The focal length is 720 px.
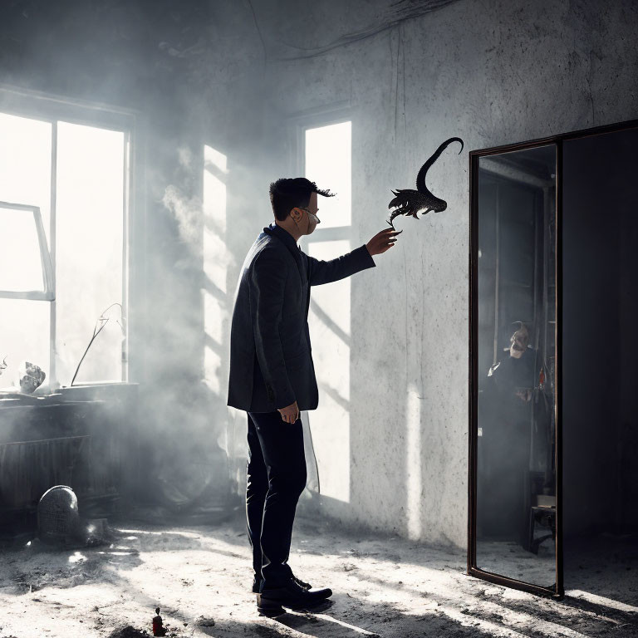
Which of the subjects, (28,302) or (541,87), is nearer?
(541,87)

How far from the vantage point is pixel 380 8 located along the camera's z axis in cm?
416

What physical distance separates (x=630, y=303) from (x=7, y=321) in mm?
3449

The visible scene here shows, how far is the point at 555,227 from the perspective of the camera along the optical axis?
10.4 feet

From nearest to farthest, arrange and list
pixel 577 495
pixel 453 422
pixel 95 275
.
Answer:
pixel 577 495 → pixel 453 422 → pixel 95 275

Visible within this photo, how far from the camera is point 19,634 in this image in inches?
106

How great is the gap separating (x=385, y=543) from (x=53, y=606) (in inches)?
70.5

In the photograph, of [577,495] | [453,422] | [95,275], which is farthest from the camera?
[95,275]

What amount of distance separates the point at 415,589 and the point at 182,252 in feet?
8.89

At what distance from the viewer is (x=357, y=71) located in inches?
170

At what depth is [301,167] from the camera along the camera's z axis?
15.4 ft

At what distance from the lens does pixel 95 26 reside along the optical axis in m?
4.61

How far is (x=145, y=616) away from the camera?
2.87 m

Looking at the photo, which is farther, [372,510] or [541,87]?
[372,510]

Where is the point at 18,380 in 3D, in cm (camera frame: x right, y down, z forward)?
(-176, 36, 422)

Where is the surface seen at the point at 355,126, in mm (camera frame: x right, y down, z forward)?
(222, -1154, 4324)

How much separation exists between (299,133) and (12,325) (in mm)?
2165

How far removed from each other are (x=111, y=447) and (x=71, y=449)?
28 centimetres

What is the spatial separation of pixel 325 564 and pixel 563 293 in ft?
5.83

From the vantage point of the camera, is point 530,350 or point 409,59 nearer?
point 530,350

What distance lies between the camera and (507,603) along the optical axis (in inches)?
119

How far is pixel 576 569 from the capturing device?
10.6 feet

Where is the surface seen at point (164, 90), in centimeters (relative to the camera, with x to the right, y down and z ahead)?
(-104, -154, 488)
